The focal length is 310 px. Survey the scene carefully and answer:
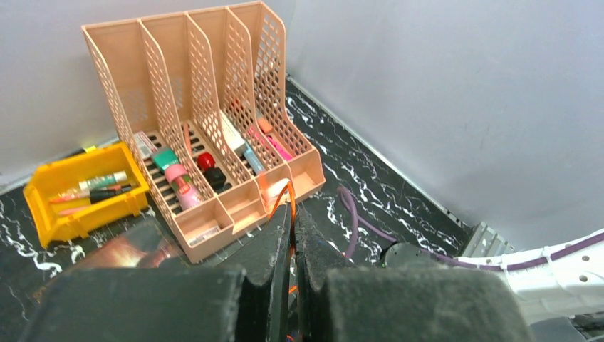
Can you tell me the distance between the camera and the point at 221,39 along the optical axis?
0.617 metres

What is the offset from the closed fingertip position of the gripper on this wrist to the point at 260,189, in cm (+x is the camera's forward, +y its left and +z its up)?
(47.3, 7.0, -1.3)

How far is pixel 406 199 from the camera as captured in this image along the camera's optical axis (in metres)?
0.780

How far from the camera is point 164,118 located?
61.2 centimetres

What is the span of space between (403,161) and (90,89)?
747 mm

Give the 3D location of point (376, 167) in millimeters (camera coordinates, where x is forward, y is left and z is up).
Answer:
(814, -211, 16)

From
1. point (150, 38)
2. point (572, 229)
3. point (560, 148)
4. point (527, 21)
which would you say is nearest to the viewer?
point (150, 38)

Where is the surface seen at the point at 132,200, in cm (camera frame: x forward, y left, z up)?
(54.2, 29.0, -4.7)

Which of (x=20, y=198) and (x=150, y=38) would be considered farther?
(x=20, y=198)

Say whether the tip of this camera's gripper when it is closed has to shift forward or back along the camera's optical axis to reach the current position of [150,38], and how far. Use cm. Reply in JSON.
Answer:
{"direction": "forward", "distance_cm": 33.0}

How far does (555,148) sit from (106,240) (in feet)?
2.829

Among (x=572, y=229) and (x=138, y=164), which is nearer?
(x=138, y=164)

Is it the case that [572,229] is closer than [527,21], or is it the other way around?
[527,21]

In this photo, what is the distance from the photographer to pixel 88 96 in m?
0.580

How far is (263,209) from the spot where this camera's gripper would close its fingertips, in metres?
0.473

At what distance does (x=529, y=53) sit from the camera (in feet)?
1.783

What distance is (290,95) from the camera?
2.913ft

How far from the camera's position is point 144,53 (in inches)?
20.90

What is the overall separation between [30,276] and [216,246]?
0.962ft

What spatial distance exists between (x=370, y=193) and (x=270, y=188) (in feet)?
0.886

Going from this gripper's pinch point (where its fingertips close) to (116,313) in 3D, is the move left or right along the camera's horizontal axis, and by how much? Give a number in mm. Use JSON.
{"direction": "left", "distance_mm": 16}

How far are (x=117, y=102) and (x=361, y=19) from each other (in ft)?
1.849

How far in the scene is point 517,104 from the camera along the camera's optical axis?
23.40 inches

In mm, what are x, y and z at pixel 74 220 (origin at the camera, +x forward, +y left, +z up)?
(486, 355, -74)

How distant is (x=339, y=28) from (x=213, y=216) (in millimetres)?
558

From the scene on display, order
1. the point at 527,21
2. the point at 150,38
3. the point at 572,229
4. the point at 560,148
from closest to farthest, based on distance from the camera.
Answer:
the point at 150,38
the point at 527,21
the point at 560,148
the point at 572,229

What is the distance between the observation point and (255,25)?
0.639m
